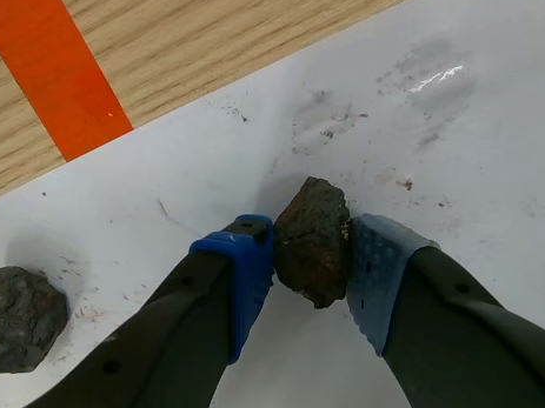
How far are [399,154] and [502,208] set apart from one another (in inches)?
1.15

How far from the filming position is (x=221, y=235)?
0.365 ft

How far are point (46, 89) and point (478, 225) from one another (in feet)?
0.360

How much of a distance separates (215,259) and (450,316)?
0.050 metres

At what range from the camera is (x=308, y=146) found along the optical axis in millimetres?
111

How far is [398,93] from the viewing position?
106 mm

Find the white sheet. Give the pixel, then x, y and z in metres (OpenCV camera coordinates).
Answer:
(490, 91), at (0.048, -0.025, 0.105)

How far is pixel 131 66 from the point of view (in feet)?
0.349

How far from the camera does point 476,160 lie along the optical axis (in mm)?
110

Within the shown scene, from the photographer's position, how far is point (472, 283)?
9.6 centimetres

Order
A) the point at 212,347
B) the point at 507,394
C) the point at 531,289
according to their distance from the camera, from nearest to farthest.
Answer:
the point at 507,394
the point at 212,347
the point at 531,289

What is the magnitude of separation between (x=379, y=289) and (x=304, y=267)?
2.0 centimetres

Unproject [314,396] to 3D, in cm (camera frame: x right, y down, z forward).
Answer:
(1.3, 5.9, 13.8)

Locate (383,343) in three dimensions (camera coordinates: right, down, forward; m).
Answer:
(0.028, 0.036, 0.116)

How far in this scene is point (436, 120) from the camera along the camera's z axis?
4.23 inches

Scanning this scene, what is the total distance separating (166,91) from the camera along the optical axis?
0.355 ft

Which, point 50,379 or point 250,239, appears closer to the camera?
point 250,239

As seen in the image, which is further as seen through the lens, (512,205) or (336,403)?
(336,403)
